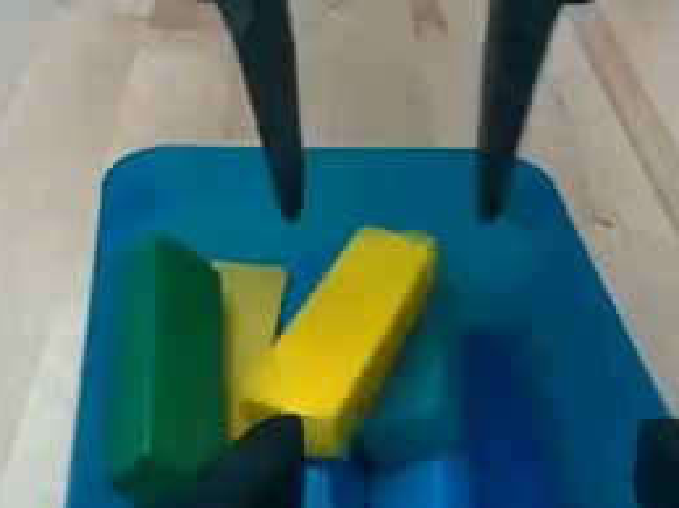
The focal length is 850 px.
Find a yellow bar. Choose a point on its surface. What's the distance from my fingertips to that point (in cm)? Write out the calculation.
Where the fingertips would meet: at (450, 460), depth: about 11.0 cm
Yellow bar: at (344, 331), depth: about 22.1 cm
Forward = object depth - fingertip depth = 22.1 - 11.0 = 11.1 cm
Right of the fingertips: about -1.7 cm
Down from the fingertips: about -1.4 cm
Total distance = sqrt(forward^2 + right^2 + down^2) = sqrt(11.1^2 + (-1.7)^2 + (-1.4)^2) = 11.3 cm
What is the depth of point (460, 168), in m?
0.260
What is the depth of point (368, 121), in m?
0.390
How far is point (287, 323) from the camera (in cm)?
23.6
